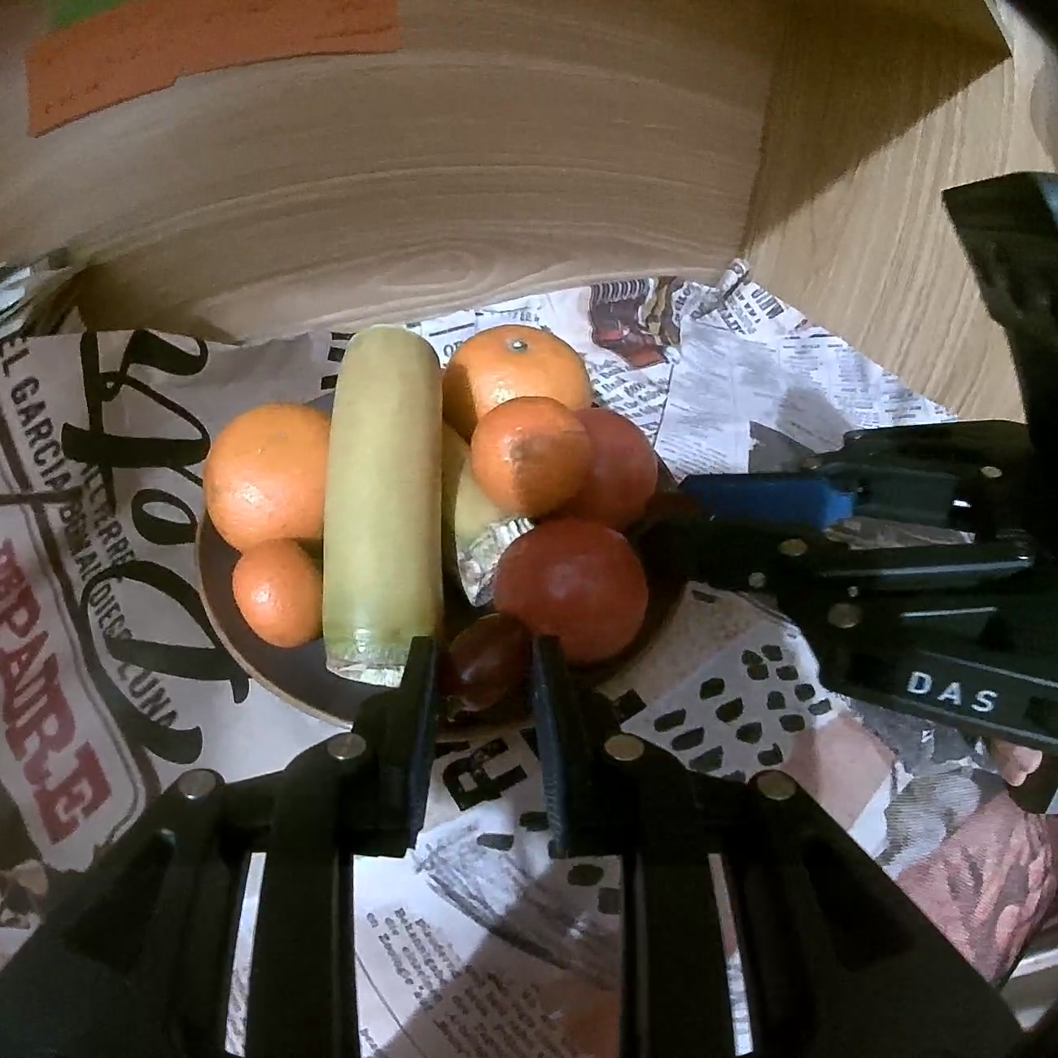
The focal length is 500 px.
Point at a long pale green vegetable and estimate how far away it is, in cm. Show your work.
Position in the image: (382, 505)
Opposite edges: (324, 506), (441, 506)
Apparent span = 441 − 324 = 117 px
Actual span ≈ 3.4 cm
Distance from the camera = focal length × actual span / apparent span = 500 × 3.4 / 117 = 14.5 cm
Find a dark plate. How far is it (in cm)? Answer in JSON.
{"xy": [294, 692], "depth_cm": 12.9}
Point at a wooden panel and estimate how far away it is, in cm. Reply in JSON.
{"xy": [448, 203], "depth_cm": 26.1}
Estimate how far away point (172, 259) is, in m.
0.206
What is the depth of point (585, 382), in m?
0.206
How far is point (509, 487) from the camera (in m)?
0.145
